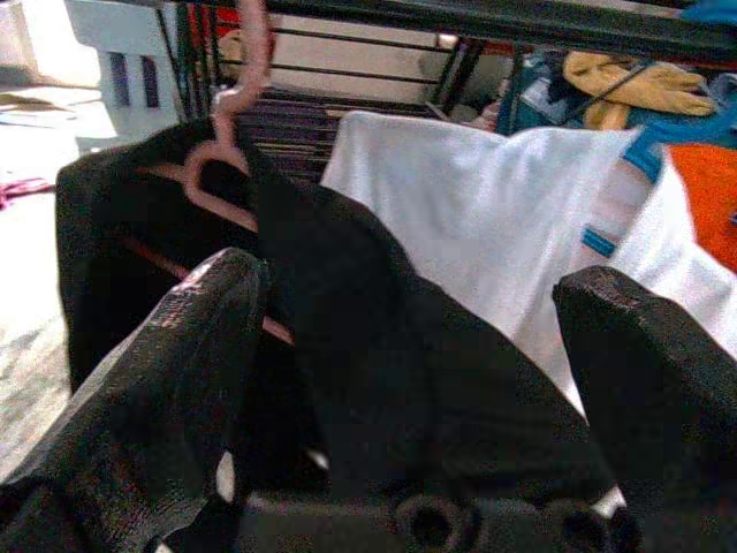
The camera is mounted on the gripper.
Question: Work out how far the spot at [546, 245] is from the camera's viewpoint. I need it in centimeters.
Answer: About 29.3 cm

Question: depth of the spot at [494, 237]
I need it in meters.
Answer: About 0.307 m

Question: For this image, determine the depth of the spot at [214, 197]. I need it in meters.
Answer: About 0.207 m

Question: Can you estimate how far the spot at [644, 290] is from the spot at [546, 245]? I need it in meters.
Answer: About 0.218 m

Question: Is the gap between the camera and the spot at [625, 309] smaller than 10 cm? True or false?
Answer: True

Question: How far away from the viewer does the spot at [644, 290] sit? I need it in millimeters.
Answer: About 84 mm

